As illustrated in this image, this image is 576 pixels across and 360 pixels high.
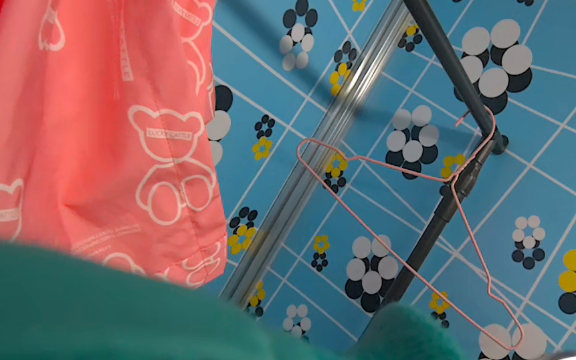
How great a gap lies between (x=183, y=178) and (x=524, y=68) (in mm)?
611

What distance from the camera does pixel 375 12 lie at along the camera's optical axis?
2.624 feet

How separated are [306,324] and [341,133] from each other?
32.9 cm

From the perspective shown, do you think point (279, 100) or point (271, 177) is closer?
point (279, 100)

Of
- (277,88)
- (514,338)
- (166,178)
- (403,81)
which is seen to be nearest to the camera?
(166,178)

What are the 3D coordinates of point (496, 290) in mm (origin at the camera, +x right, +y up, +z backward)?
(308, -151, -604)

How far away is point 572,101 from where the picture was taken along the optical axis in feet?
1.99

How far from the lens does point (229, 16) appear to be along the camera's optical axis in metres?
0.62

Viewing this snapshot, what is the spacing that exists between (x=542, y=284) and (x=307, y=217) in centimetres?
42.2

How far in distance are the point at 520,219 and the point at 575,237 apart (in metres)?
0.08

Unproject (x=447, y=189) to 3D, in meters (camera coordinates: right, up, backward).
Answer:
(0.235, -0.012, -0.625)

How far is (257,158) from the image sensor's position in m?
0.76

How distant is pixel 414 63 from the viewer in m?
0.79

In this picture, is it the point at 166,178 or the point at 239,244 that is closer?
the point at 166,178

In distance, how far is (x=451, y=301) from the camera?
2.095 feet

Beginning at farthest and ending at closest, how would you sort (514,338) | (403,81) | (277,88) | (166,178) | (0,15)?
(403,81)
(277,88)
(514,338)
(166,178)
(0,15)

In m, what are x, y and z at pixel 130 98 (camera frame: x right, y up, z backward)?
(-0.068, 0.033, -0.228)

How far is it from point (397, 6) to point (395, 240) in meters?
0.39

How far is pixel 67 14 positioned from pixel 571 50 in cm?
66.9

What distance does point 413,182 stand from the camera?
729 mm

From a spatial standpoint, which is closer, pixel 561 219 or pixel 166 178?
pixel 166 178

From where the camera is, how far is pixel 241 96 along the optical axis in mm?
690

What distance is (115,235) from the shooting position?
0.26 meters
